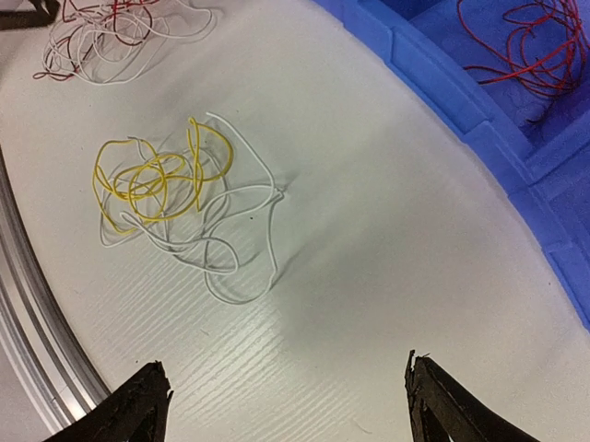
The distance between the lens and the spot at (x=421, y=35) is 14.2 cm.
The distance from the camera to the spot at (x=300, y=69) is 20.9 cm.
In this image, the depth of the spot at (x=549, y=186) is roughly 11.9 cm.
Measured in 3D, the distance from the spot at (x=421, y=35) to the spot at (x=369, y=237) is 12.3 cm.
